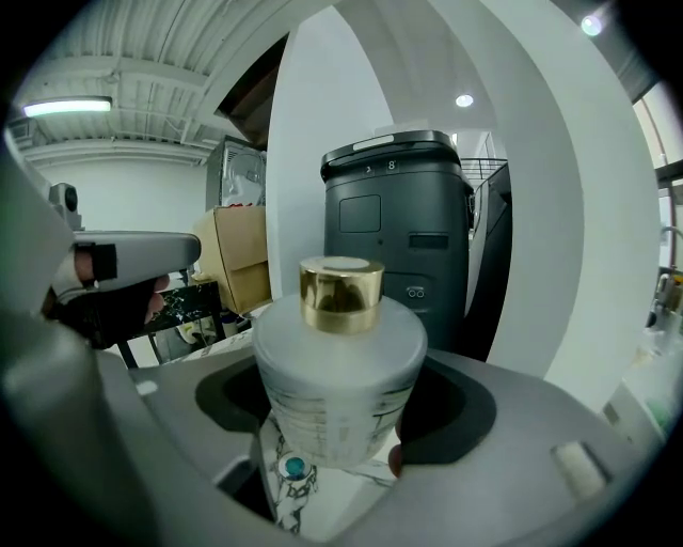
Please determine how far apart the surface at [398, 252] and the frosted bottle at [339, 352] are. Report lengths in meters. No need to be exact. Roughly 0.46 meters.
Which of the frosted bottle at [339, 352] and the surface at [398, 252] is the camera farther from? Probably the surface at [398, 252].
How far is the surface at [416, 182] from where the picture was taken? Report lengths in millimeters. Around 422 millimeters.
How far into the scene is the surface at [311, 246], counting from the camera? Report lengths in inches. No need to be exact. 32 inches from the camera.
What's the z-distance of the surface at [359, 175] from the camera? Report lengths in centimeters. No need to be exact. I'd estimate 50 centimeters.
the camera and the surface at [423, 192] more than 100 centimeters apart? no
